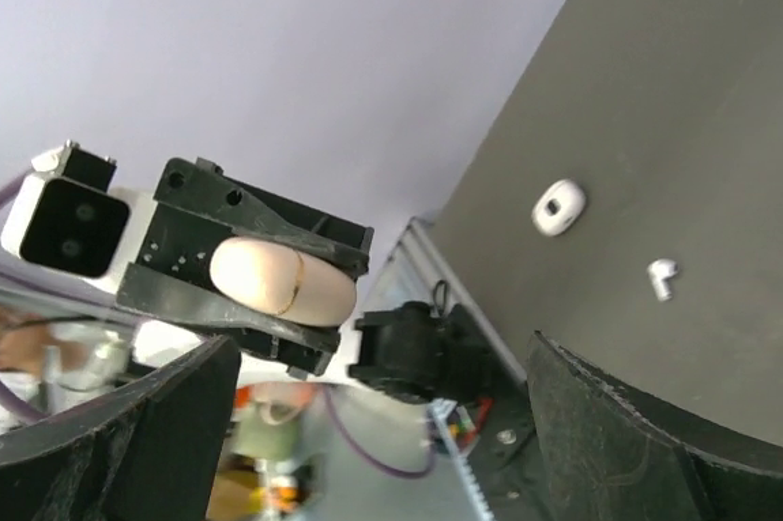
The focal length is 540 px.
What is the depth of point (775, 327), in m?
0.348
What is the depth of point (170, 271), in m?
0.248
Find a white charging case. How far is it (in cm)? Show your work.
Pixel: (561, 204)
Endpoints: (538, 228), (579, 187)
Size in the image = sqrt((579 - 538)^2 + (228 - 187)^2) = 58 px
Real size ≈ 5.7 cm
Depth = focal length * real size / size in the image = 540 * 5.7 / 58 = 53.1 cm
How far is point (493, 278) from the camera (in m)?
0.614
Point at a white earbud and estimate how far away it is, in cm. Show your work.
Pixel: (661, 270)
Endpoints: (659, 260), (672, 296)
Size in the image = sqrt((672 - 659)^2 + (296 - 260)^2) = 38 px
Real size ≈ 3.0 cm
Depth = focal length * real size / size in the image = 540 * 3.0 / 38 = 42.6 cm
